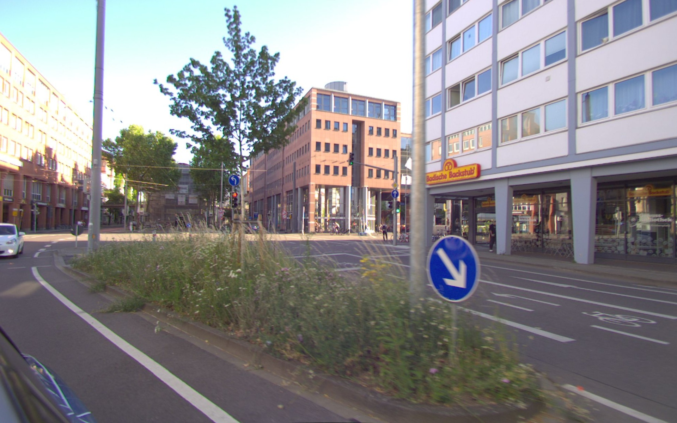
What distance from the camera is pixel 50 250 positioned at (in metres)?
19.4

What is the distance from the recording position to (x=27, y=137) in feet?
157

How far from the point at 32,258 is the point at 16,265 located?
3.38m

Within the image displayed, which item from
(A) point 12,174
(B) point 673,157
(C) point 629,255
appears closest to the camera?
(B) point 673,157

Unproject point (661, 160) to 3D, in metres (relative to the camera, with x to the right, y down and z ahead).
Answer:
(10.91, -1.61, 11.70)

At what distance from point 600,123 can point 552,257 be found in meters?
5.56

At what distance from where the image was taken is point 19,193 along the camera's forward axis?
45869 millimetres

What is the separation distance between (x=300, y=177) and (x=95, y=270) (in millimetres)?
44628

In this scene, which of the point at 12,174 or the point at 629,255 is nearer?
the point at 629,255

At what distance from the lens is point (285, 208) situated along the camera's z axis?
6207 cm

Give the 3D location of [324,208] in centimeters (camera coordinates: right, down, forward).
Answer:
(-128, -33, 5286)

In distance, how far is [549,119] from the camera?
1508cm

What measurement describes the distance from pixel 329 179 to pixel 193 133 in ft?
142

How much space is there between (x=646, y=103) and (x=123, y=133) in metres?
65.0

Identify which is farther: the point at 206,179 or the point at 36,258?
the point at 206,179

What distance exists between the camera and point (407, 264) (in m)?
13.1

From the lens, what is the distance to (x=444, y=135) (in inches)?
831

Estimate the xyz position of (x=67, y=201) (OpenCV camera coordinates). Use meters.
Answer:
(-48.95, -1.55, 64.78)

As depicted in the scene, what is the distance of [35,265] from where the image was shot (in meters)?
12.0

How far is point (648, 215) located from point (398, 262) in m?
10.5

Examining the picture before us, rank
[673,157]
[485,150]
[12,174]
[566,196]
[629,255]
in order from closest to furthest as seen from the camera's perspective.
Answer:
1. [673,157]
2. [629,255]
3. [485,150]
4. [566,196]
5. [12,174]

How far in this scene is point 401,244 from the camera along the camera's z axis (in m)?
27.2

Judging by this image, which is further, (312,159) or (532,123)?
(312,159)
